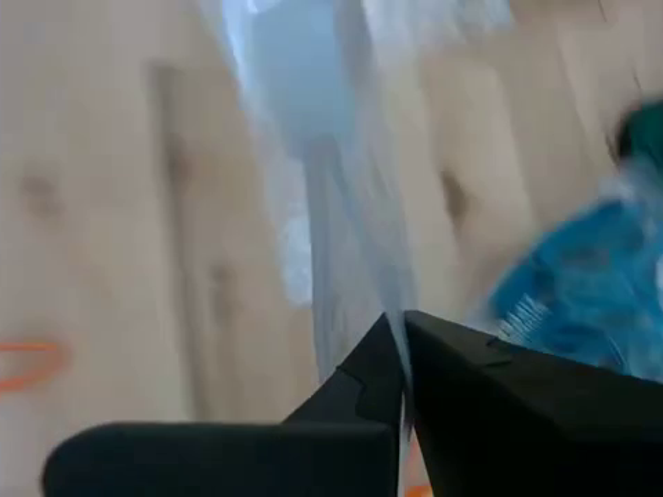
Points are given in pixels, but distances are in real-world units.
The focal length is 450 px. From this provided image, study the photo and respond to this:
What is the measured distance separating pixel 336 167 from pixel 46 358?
0.148m

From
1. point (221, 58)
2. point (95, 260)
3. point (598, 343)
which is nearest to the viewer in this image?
point (598, 343)

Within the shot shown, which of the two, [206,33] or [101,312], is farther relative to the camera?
[206,33]

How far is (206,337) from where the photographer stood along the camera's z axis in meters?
0.196

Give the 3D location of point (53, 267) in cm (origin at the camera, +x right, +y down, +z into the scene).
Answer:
(-11.8, 0.8, 19.5)

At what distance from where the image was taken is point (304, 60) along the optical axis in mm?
224

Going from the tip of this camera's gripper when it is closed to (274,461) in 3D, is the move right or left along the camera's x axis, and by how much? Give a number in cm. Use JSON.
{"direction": "left", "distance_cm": 2.2}

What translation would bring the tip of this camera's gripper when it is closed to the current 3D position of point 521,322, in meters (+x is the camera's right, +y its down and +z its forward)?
(0.062, 0.012, 0.072)

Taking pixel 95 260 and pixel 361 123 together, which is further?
pixel 361 123

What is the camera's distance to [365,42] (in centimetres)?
23.0

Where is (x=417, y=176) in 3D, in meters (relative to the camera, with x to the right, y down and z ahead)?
(0.043, -0.036, 0.220)

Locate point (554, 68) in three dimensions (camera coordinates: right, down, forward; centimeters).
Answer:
(12.4, -10.0, 24.1)

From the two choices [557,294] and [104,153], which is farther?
[104,153]

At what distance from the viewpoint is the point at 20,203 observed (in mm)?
199

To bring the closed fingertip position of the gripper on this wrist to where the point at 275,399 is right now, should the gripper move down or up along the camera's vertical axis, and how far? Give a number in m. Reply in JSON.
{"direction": "down", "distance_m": 0.046}

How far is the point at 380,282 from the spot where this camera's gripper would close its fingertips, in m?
0.099

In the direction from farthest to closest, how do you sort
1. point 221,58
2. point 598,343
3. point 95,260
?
point 221,58, point 95,260, point 598,343

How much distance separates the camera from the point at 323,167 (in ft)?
0.703

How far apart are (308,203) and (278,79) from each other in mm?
65

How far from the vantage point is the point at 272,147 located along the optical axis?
0.215 metres

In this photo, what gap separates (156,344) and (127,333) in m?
0.013

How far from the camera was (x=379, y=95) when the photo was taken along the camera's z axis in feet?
0.740

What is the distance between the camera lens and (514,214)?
0.727ft

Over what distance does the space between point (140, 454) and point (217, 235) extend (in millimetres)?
174

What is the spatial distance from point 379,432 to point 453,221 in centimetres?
19.3

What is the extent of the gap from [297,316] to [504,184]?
0.124 metres

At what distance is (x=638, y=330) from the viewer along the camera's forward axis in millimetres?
172
